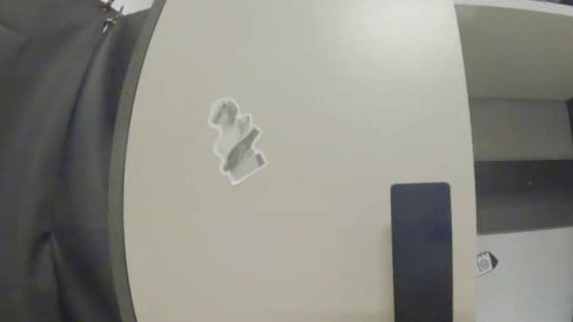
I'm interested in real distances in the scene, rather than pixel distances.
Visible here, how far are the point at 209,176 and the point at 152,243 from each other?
0.079 meters

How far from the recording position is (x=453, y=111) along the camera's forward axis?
0.622 feet

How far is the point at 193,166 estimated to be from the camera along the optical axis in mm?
240

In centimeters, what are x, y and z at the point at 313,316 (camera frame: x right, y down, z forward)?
(1.2, 11.2, 19.6)

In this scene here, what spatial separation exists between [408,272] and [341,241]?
0.057 m

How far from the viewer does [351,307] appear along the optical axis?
189mm

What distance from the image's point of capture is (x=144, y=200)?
0.823ft

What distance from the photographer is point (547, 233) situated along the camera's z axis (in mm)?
409

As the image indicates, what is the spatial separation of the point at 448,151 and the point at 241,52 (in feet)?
0.562

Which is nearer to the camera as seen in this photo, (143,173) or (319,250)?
(319,250)

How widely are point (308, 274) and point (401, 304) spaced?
7.0 cm

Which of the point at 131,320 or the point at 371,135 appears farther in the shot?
the point at 131,320

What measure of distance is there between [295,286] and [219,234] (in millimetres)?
65

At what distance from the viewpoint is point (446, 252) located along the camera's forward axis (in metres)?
0.142

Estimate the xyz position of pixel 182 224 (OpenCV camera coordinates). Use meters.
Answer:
(-0.078, 0.050, 0.236)

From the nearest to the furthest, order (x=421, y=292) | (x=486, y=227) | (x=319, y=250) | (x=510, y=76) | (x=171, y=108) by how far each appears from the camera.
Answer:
(x=421, y=292)
(x=319, y=250)
(x=171, y=108)
(x=510, y=76)
(x=486, y=227)

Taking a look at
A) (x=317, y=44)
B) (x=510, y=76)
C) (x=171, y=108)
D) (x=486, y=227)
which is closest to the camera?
(x=317, y=44)

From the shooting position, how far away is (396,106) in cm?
20.2

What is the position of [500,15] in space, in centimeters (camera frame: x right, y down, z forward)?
(19.5, -16.8, 25.0)

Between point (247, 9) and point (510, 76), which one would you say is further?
point (510, 76)

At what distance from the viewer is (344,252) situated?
0.196 m

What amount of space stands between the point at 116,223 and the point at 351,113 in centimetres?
21.5

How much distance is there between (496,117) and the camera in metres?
0.466
